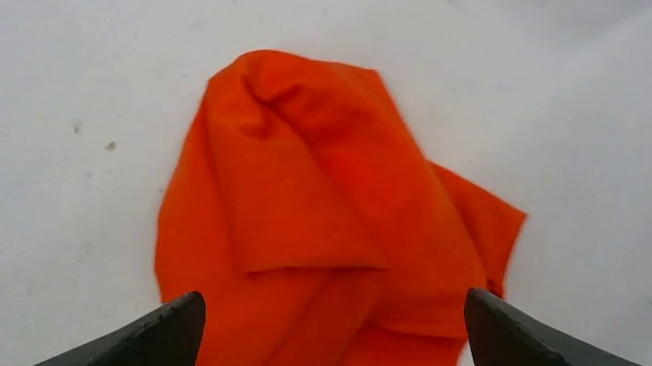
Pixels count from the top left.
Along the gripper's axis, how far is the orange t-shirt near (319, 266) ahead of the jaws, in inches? That'd be 2.6in.
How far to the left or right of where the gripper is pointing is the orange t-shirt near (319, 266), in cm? Looks like 1.4cm left.
